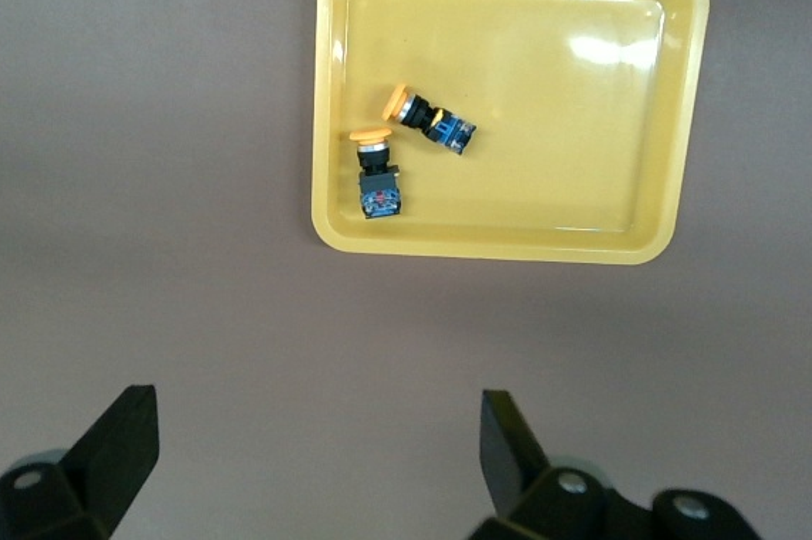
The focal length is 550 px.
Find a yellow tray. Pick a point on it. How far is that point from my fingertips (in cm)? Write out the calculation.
Where the fingertips would meet: at (324, 401), depth ≈ 16.4 cm
Yellow tray: at (570, 57), depth ≈ 50.0 cm
Ahead = object depth − fingertip depth = 50.0 − 16.4 = 33.6 cm
Right of the fingertips ≈ 20.3 cm
Down from the fingertips ≈ -19.1 cm
Straight-line distance = √(ahead² + right² + down²) = √(33.6² + 20.3² + (-19.1)²) = 43.7 cm
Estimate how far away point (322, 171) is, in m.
0.50
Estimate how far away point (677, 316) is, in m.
0.55
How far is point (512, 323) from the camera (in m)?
0.55
